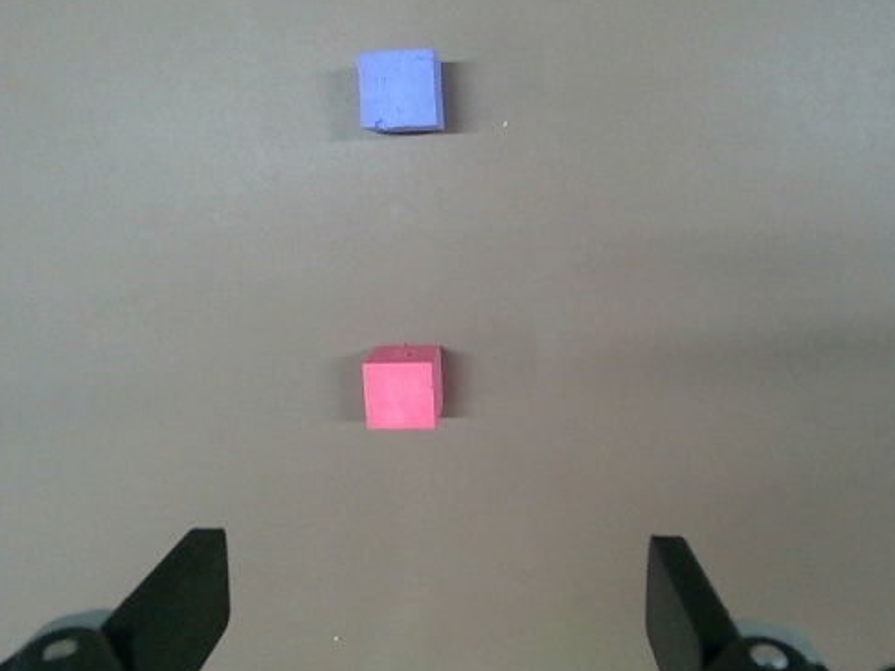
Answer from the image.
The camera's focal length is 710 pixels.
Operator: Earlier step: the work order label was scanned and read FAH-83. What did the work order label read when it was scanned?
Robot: FAH-83
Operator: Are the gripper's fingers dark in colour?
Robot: Yes, the gripper's fingers are dark.
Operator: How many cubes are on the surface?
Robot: Two cubes
Operator: Does reaching the pinkish-red cube at (x=403, y=390) mean moving the hand left or right?
Robot: left
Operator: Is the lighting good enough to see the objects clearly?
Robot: Yes, soft and adequate
Operator: How far does the hand need to go straight ahead to be even with the pinkish-red cube at (x=403, y=390)? Round it.
Robot: 44 cm
